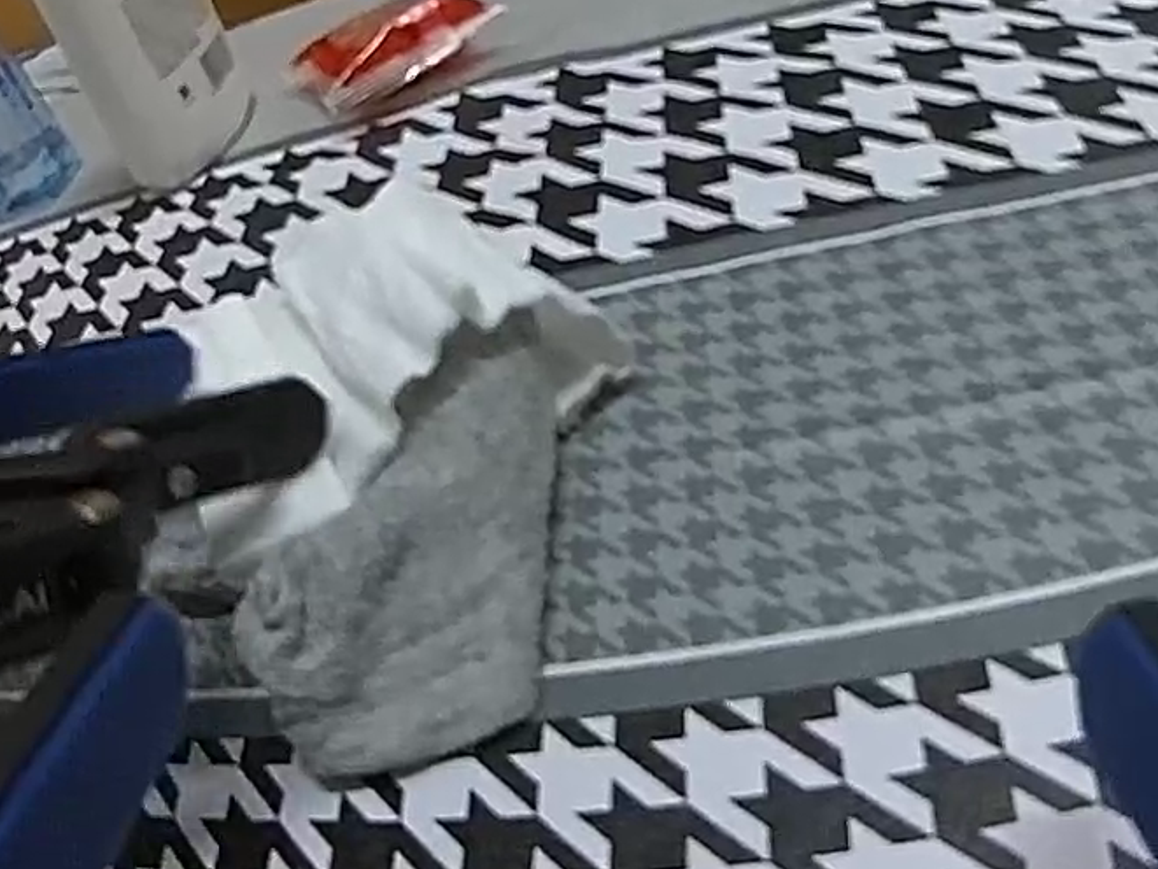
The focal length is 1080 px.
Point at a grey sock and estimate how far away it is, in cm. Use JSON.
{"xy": [388, 635], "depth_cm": 17.4}
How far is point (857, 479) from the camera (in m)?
0.191
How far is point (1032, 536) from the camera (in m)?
0.169
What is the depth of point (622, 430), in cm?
21.8
